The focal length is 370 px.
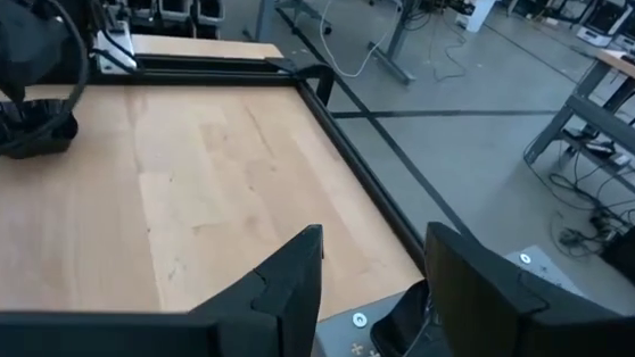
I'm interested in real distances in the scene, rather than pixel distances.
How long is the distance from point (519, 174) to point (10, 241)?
2682 mm

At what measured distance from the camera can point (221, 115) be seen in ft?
2.06

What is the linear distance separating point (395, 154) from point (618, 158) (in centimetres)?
152.3

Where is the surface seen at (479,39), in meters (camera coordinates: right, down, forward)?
(2.174, -1.865, 4.800)

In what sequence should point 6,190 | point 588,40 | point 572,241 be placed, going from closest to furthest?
point 6,190 < point 572,241 < point 588,40

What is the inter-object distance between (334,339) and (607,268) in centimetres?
232.6

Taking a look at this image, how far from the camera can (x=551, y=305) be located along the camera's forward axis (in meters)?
0.06

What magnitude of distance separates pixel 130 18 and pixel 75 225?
2.08 meters

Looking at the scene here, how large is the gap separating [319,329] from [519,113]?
11.996 feet

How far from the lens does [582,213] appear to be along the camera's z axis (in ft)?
7.45

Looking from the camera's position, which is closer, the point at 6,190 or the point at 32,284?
the point at 32,284

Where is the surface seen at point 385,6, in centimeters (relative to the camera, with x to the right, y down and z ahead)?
(90.0, -228.0, 480.8)

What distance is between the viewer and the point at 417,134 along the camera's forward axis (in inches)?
99.07

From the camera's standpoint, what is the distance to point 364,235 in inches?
19.52

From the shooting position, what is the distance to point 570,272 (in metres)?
1.81

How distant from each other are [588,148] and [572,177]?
0.27m

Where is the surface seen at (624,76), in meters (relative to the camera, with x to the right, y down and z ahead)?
(2.163, -0.718, 2.467)

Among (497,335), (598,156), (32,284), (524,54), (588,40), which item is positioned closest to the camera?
(497,335)

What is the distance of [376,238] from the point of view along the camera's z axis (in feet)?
1.63

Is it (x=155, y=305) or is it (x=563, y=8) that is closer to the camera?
(x=155, y=305)

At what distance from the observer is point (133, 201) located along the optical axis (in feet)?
1.47

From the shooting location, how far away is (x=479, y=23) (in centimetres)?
483.7

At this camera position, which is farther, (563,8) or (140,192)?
(563,8)
